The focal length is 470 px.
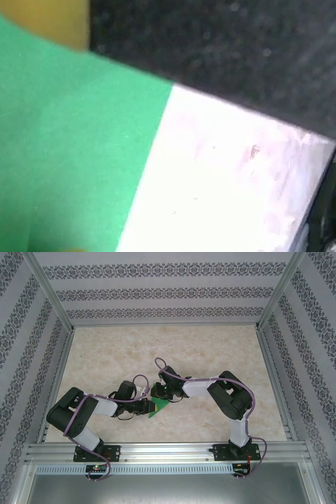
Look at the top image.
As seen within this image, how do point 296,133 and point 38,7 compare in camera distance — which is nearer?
point 38,7

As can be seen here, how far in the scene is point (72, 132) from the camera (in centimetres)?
9.3

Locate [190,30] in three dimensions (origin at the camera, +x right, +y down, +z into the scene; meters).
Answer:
(0.001, -0.006, 0.031)

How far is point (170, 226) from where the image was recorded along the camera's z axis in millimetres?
149

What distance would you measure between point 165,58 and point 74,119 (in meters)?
0.064

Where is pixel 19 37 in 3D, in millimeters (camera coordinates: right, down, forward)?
(-25, -15, 76)

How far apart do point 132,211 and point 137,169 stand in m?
0.014

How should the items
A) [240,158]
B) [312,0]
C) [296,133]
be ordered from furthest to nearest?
1. [296,133]
2. [240,158]
3. [312,0]

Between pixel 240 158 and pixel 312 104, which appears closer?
pixel 312 104

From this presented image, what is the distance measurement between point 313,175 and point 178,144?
23.4cm

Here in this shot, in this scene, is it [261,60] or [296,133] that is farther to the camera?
[296,133]

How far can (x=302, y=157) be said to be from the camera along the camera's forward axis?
31.1cm

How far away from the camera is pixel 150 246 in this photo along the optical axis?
138mm

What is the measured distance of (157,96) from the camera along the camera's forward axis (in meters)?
0.121

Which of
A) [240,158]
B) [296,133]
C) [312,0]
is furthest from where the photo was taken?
[296,133]

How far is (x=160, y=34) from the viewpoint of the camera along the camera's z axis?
31 millimetres

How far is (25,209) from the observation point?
0.275 feet

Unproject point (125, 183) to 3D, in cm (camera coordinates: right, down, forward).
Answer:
(-1.1, 1.4, 11.4)

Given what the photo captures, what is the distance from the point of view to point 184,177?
0.503 feet

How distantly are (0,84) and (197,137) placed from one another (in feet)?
0.302

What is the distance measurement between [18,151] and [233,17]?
59 mm

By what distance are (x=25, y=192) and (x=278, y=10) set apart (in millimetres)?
65

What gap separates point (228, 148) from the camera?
185 mm
